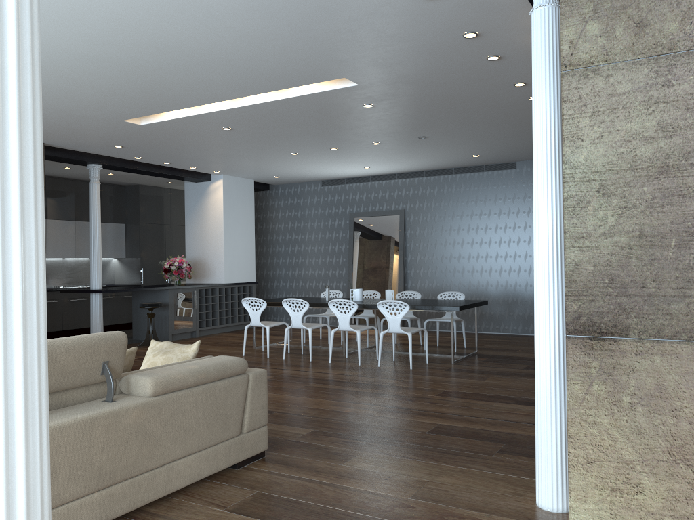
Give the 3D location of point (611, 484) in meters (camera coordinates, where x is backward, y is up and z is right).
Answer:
(-2.20, -0.82, 0.97)

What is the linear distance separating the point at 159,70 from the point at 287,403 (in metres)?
3.19

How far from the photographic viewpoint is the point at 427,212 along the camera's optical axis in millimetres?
11224

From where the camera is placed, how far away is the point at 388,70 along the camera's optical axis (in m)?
5.35

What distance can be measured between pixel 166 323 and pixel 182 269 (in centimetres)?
102

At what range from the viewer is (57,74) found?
5.29 m

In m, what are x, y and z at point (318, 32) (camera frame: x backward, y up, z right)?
(-4.44, 1.68, -0.21)

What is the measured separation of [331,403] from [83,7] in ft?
12.2

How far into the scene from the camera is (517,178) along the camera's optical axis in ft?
34.1

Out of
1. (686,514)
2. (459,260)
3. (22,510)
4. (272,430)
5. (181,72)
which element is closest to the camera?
(22,510)

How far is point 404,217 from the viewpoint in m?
11.4

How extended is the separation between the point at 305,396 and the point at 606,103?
4.31 meters

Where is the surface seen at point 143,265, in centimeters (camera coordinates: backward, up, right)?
(-1251, -12, -424)

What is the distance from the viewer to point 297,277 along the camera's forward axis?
41.6 ft

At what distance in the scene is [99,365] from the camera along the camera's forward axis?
3113mm

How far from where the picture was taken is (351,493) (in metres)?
3.36

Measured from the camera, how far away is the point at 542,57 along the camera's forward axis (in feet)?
10.2

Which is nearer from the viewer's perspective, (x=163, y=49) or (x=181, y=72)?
(x=163, y=49)

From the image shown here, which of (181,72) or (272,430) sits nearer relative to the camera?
(272,430)

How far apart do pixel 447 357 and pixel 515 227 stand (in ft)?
11.2

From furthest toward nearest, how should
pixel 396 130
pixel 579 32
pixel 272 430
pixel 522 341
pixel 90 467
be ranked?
pixel 522 341
pixel 396 130
pixel 272 430
pixel 90 467
pixel 579 32

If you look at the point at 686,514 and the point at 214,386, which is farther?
the point at 214,386

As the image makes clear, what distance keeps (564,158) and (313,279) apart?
1036 cm
